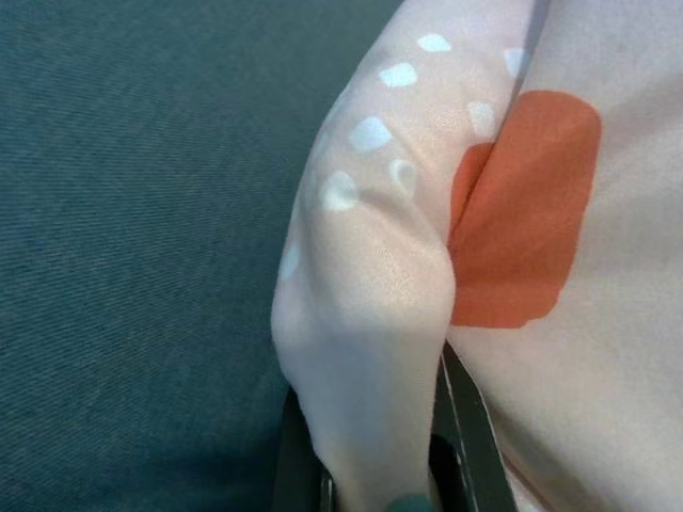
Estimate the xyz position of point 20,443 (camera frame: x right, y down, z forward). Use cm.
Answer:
(-8.4, 5.0, 11.2)

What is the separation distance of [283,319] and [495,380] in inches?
1.77

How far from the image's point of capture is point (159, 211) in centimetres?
16.1

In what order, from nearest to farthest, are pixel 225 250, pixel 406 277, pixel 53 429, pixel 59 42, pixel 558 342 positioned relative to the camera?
pixel 406 277 < pixel 558 342 < pixel 53 429 < pixel 59 42 < pixel 225 250

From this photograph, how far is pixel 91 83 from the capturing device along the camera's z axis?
146 mm

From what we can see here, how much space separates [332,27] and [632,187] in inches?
11.37

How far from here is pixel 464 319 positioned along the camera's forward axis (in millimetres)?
93

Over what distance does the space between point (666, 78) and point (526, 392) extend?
0.077 metres

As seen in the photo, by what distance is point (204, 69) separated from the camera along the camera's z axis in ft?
0.641

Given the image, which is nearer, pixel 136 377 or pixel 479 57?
pixel 479 57

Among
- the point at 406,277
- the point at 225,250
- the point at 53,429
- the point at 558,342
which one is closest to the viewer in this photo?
the point at 406,277

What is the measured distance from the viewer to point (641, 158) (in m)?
0.093

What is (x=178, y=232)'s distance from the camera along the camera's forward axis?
0.550 feet

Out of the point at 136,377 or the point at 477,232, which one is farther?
the point at 136,377

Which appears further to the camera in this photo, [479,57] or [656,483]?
[479,57]

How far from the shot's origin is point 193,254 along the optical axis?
172mm

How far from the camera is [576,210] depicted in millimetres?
95

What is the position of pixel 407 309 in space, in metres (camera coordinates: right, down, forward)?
(0.009, 0.008, 0.062)

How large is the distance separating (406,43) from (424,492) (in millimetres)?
93

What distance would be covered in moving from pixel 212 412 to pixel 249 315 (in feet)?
0.145

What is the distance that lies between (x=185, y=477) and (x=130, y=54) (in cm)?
15.6

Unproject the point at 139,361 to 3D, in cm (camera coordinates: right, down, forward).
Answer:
(-6.8, 3.7, 14.4)

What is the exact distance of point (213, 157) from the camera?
191 millimetres
